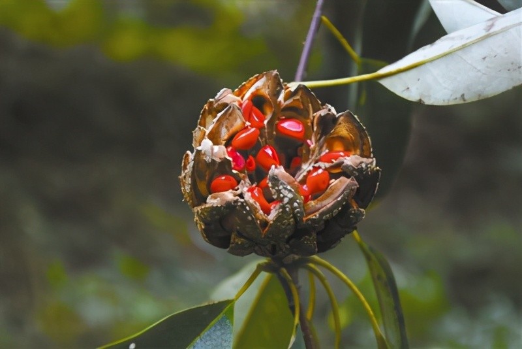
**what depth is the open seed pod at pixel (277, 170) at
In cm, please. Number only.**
28.3

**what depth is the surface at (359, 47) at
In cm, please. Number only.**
40.1

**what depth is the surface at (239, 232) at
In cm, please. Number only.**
28.6

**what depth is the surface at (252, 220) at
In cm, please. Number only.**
28.1

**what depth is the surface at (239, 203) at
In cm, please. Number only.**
28.0

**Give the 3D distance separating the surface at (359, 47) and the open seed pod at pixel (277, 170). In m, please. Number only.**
0.136

